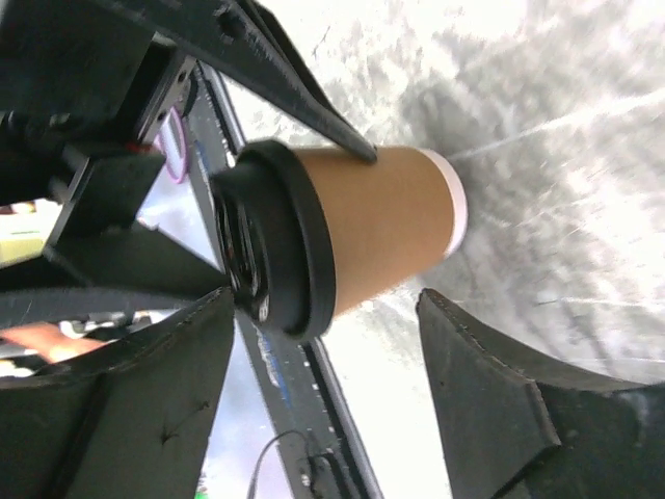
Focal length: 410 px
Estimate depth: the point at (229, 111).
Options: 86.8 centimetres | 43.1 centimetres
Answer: 43.1 centimetres
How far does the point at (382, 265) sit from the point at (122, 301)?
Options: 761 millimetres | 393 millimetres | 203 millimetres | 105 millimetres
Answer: 105 millimetres
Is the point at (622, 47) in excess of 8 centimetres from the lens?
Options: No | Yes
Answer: Yes
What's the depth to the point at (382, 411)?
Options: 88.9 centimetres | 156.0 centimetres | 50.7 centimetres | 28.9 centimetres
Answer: 28.9 centimetres
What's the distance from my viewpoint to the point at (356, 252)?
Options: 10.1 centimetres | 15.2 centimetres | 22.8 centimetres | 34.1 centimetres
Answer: 15.2 centimetres
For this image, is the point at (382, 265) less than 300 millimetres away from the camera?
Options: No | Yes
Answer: Yes
